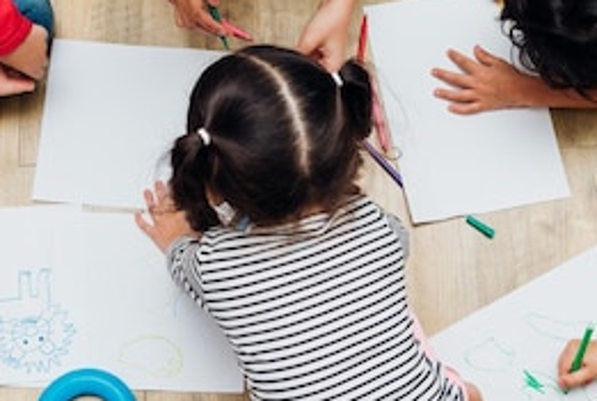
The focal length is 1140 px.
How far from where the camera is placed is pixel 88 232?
1.20 m

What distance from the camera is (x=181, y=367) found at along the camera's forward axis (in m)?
1.18

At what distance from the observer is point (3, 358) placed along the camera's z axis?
1.18 meters

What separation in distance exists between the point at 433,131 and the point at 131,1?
1.18ft

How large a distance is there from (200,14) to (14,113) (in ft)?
0.74

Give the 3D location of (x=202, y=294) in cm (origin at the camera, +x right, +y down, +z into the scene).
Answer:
(-8, 8, 102)

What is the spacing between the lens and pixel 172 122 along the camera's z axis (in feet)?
3.96

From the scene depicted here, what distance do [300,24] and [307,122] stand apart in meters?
0.39

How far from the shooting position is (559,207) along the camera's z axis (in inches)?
48.5

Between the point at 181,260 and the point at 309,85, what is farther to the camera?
the point at 181,260

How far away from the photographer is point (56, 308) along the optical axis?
1.18 m

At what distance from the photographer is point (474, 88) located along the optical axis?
47.8 inches

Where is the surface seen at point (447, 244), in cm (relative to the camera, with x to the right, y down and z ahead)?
(16, 5, 122)

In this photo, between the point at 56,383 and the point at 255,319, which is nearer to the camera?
the point at 255,319

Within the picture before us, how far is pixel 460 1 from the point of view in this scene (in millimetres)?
1254

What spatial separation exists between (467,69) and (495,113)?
6 cm

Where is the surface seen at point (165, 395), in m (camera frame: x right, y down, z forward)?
(-0.13, 0.20, 1.19)

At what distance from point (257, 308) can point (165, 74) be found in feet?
1.16

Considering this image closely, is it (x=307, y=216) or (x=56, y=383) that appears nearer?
(x=307, y=216)

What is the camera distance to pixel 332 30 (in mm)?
1169

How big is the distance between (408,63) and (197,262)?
0.37m
